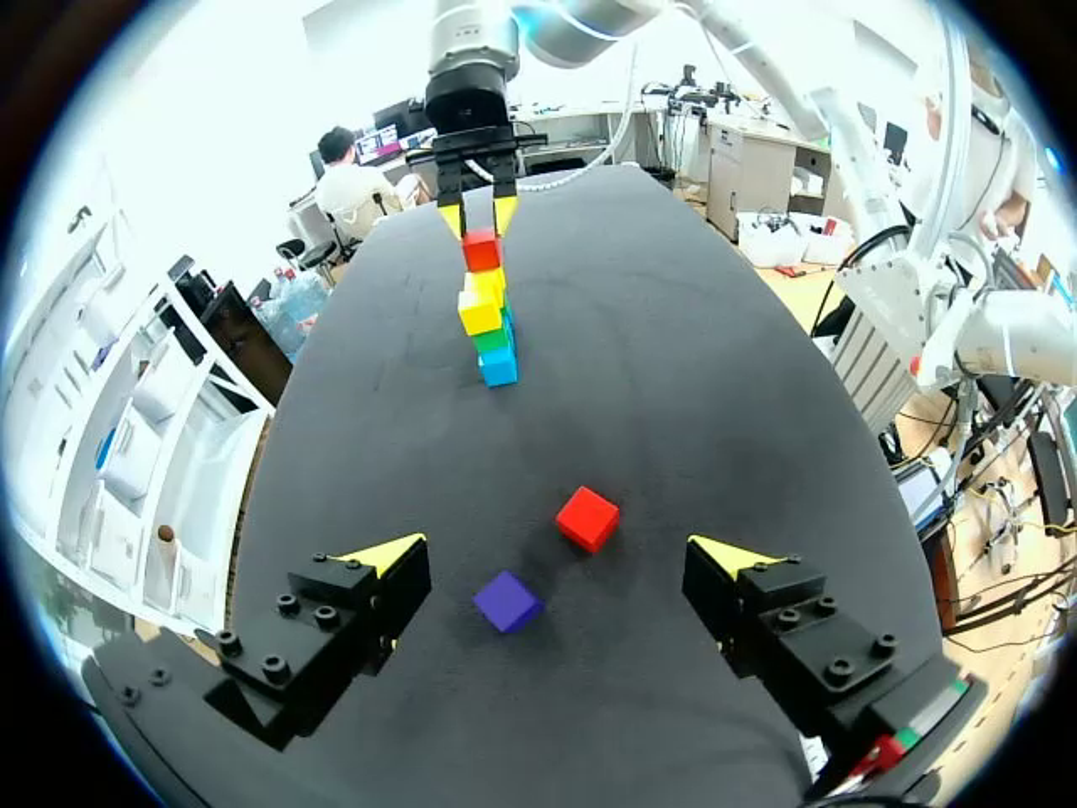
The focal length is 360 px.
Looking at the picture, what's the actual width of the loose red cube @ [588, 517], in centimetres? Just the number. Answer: 3.7
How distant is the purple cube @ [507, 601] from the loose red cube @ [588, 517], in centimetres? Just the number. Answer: 7.6
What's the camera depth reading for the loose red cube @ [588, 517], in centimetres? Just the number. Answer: 22.5
